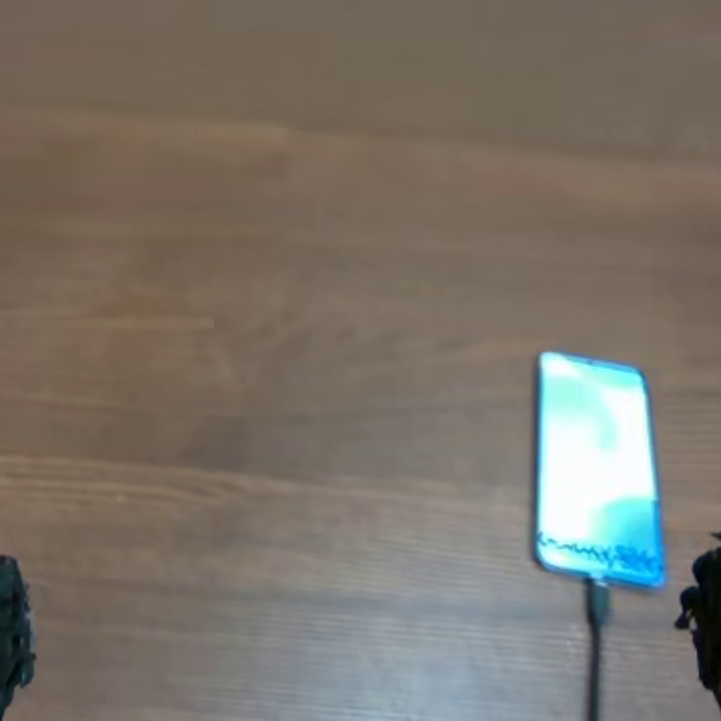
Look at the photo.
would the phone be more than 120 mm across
no
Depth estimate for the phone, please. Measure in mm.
approximately 388 mm
